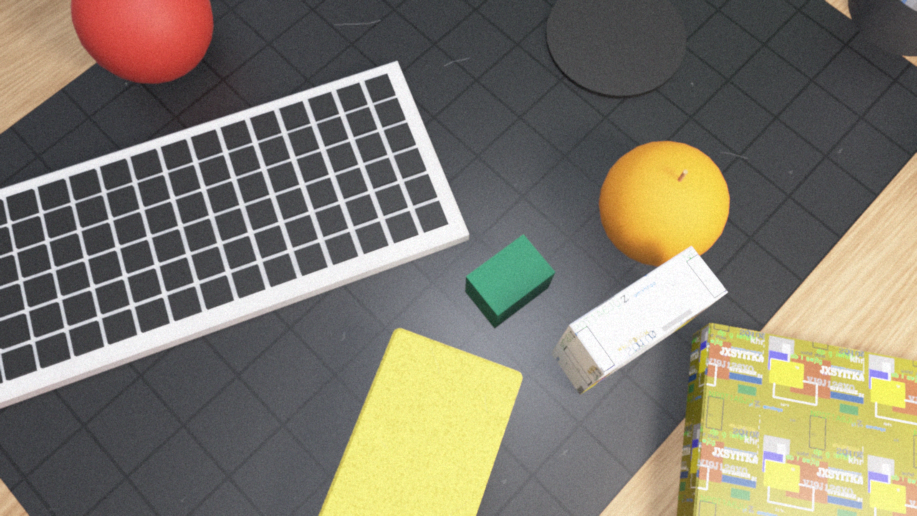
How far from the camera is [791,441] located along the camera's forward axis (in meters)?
0.381

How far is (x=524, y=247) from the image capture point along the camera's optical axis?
413 mm

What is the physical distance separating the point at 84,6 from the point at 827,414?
1.554 ft

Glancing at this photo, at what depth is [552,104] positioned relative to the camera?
479 millimetres

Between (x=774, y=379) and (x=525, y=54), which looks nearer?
(x=774, y=379)

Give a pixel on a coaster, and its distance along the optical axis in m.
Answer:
(616,44), 0.489 m

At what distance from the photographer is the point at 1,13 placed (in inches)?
19.63

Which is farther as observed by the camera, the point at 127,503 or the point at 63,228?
the point at 63,228

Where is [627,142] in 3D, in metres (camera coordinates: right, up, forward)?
(0.110, 0.075, 0.470)

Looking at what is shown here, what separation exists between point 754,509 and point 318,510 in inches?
9.05

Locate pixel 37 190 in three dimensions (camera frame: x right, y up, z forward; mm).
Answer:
(-257, 41, 441)

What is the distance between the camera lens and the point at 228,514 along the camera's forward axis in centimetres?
39.6

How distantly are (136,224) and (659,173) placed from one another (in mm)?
305

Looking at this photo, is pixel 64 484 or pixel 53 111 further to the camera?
pixel 53 111

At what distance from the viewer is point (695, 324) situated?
432 mm

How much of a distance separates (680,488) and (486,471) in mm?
114

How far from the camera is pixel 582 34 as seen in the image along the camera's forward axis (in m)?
0.492

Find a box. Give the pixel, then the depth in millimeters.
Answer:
[636,319], 358 millimeters

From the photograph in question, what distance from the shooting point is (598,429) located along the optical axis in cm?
41.2
